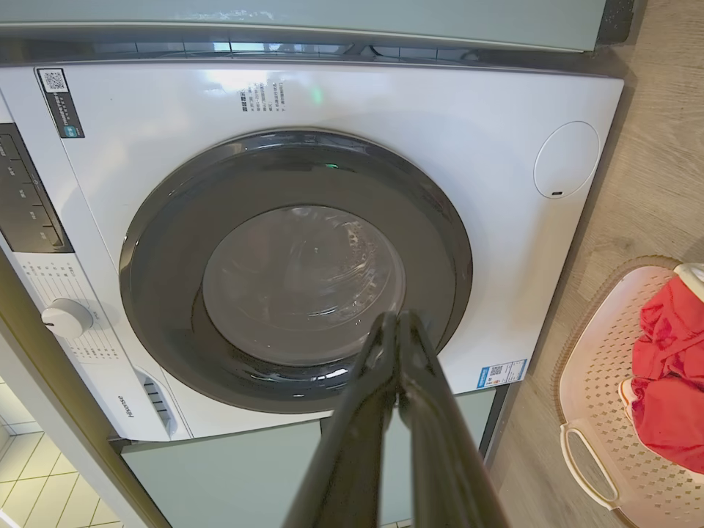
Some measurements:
Roughly how much farther back than the surface at (136, 322) is the surface at (511, 419)?
a) 0.630 m
b) 1.702 m
c) 0.383 m
d) 1.035 m
c)
is the camera less than 0.8 m away from the surface at (515, 97)
a) No
b) Yes
b)
Need the closer of the surface at (672, 227) and the surface at (66, 281) to the camera.
a) the surface at (66, 281)
b) the surface at (672, 227)
b)
What distance separates the surface at (588, 419) from the camera?
a) 0.467 m
b) 0.321 m
c) 0.679 m
a)
What distance is the surface at (496, 150) from the camera at?
a) 0.791 m
b) 0.486 m
b)
